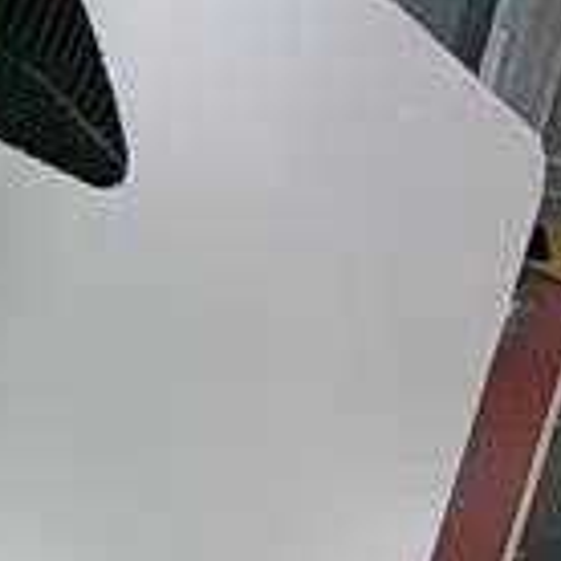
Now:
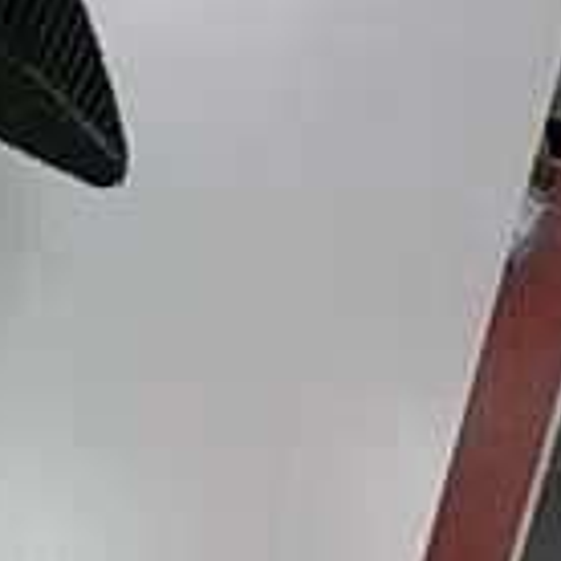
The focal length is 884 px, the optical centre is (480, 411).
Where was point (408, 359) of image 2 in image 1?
[388, 496]
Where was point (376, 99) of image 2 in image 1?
[368, 277]
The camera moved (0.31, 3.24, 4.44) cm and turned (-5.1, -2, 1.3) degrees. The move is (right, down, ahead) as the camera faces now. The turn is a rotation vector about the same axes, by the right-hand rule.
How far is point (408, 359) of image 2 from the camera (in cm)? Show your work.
Same point in image 1: (388, 496)
Lens distortion: small
With the camera's turn undone = (388, 496) rotated by (5.1, 2, -1.3) degrees = (421, 419)
Parallax in y = 419 - 359 = 60 px
Pixels from centre = 419 - 411 = 8 px
Depth = (focal length * move down - pixels from centre * move ahead) / parallax = (884 * 3.24 - 8 * 4.44) / 60 = (2864.16 - 35.52) / 60 = 2828.64 / 60 = 47.1 cm
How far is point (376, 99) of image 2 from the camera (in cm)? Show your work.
Same point in image 1: (368, 277)
Lens distortion: small
With the camera's turn undone = (368, 277) rotated by (5.1, 2, -1.3) degrees = (394, 198)
Parallax in y = 198 - 99 = 99 px
Pixels from centre = 198 - 411 = -213 px
Depth = (focal length * move down - pixels from centre * move ahead) / parallax = (884 * 3.24 - (-213) * 4.44) / 99 = (2864.16 - (-945.72)) / 99 = 3809.88 / 99 = 38.5 cm
